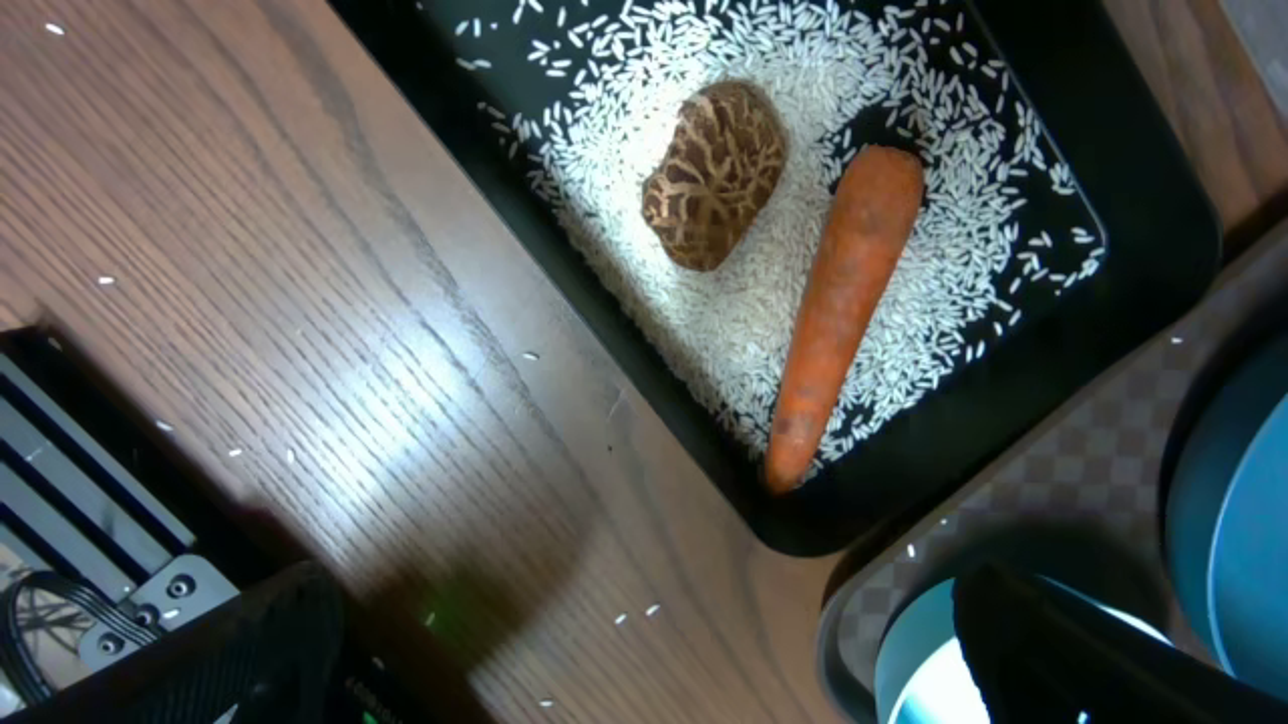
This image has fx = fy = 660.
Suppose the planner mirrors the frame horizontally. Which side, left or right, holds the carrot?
left
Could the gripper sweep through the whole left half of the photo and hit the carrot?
no
